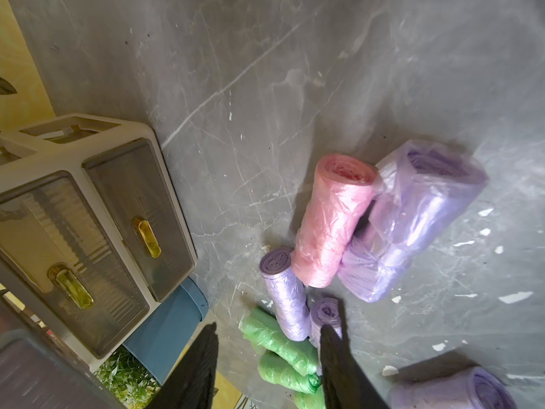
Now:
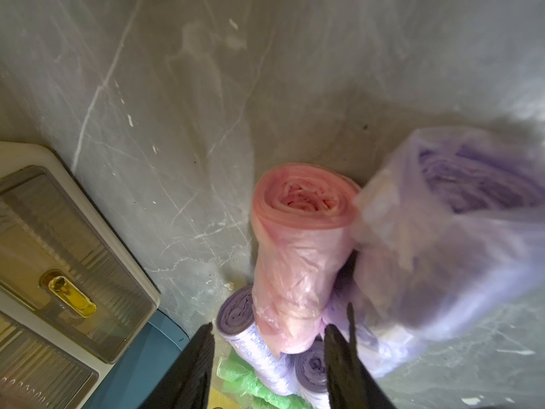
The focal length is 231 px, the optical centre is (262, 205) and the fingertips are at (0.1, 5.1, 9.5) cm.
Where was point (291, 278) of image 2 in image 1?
[332, 217]
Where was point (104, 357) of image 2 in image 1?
[156, 295]
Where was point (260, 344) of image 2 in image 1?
[288, 287]
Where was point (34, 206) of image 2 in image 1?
[138, 167]
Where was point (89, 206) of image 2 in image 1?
[167, 175]
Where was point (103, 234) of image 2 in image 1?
[172, 198]
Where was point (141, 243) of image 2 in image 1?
[198, 209]
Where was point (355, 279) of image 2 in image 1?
[370, 219]
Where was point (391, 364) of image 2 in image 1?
[384, 283]
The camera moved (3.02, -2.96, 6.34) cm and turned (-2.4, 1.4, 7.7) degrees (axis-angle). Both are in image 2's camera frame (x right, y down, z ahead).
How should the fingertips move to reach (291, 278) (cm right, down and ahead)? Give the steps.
In image 1: (332, 217)
Lens distortion: small
Corrected for the turn = (332, 217) rotated by (2.4, -1.4, -7.7) degrees = (326, 198)
Parallax in y = 198 - 278 = -80 px
Pixels from centre = 198 - 205 = -7 px
Depth = (focal length × move down - pixels from centre × move ahead) / parallax = (231 × (-2.96) - (-7) × 6.34) / (-80) = (-683.76 - (-44.38)) / (-80) = -639.38 / (-80) = 8.0 cm
Right of the camera = (x - centre x) × depth / focal length = (291 - 262) × 8.0 / 231 = 1.0 cm
Down from the camera = (y - centre y) × depth / focal length = (278 - 205) × 8.0 / 231 = 2.5 cm
From the fingertips = (right, down, depth) - fingertips = (1.0, 2.5, 8.0) - (0.1, 5.1, 9.5) = (0.9, -2.6, -1.5) cm
Between the fingers? no
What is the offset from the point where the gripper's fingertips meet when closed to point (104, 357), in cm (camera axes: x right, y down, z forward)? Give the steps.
In image 1: (156, 295)
Lens distortion: small
Corrected for the turn = (156, 295) rotated by (2.4, -1.4, -7.7) degrees = (163, 299)
Parallax in x = 163 - 104 = 59 px
Pixels from centre = 163 - 262 = -99 px
Depth = (focal length × move right - pixels from centre × move ahead) / parallax = (231 × 3.02 - (-99) × 6.34) / 59 = (697.62 - (-627.66)) / 59 = 1325.28 / 59 = 22.5 cm
Right of the camera ≈ -15.5 cm
Down from the camera ≈ 13.9 cm
From the fingertips = (right, down, depth) - fingertips = (-15.5, 13.9, 22.5) - (0.1, 5.1, 9.5) = (-15.6, 8.8, 13.0) cm
Between the fingers? no
